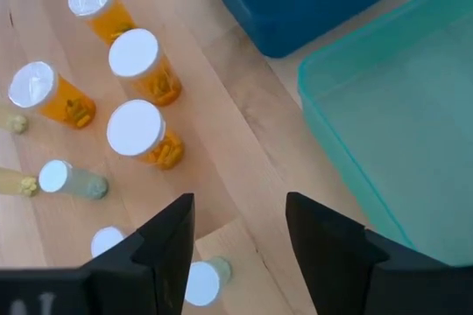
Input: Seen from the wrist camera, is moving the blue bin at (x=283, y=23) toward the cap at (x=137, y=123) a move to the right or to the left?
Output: left
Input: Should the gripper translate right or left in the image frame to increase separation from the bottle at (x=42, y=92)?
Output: right
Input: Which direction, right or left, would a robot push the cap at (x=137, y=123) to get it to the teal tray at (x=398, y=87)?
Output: right
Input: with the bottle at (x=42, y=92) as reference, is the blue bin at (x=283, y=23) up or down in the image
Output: up
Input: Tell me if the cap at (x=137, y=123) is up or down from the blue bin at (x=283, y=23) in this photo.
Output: down
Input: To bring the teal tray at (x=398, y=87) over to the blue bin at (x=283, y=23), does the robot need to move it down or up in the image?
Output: up
